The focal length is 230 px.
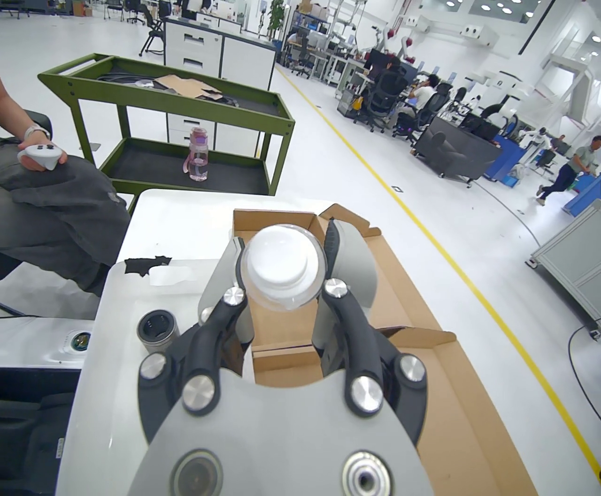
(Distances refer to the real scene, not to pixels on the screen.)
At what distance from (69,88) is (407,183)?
298.1 centimetres

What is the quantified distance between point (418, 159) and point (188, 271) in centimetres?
412.3

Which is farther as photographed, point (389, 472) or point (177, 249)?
point (177, 249)

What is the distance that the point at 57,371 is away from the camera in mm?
459

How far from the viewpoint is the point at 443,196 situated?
278.3cm

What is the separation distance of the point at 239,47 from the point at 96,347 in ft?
6.141

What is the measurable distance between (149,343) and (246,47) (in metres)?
1.868

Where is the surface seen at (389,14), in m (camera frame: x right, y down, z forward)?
(2.392, -5.588, 5.128)

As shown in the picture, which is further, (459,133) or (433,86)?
(433,86)

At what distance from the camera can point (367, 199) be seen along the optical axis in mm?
2134

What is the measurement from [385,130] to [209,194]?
4677 millimetres

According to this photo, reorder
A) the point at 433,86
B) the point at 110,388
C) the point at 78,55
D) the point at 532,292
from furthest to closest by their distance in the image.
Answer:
the point at 433,86
the point at 78,55
the point at 532,292
the point at 110,388

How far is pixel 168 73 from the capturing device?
85.2 cm

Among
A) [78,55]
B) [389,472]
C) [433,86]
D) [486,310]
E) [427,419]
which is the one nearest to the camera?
[389,472]

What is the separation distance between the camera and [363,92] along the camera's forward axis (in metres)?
3.938

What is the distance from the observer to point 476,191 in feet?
11.122

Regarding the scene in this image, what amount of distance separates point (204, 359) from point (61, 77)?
2.815ft

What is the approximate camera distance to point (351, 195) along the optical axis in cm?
209.9

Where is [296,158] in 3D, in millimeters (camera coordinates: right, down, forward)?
(26, -826, 2310)

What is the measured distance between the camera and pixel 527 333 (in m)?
1.477

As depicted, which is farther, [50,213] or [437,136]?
[437,136]

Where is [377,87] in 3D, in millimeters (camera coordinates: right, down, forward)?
(1364, -2491, 3558)

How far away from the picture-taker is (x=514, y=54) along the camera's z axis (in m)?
3.997
